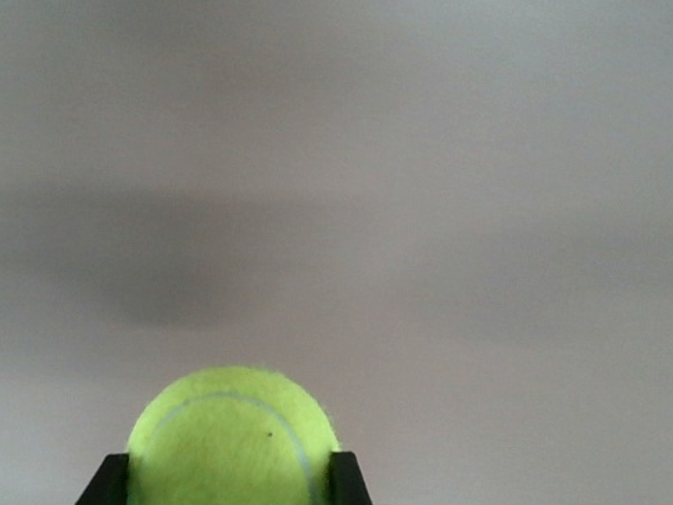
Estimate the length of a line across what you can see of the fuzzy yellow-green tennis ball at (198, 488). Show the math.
True span ≈ 5.2 cm
Endpoints: (128, 488), (326, 488)
Apparent span = 326 − 128 = 198 px
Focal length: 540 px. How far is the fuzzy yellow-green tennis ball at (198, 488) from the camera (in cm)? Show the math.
Distance = focal length × true span / apparent span = 540 × 5.2 / 198 = 14.2 cm
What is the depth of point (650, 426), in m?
0.340
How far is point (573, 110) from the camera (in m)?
0.248
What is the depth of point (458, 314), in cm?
31.1
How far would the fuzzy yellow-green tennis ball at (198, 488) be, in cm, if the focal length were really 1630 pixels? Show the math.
Distance = focal length × true span / apparent span = 1630 × 5.2 / 198 = 42.8 cm
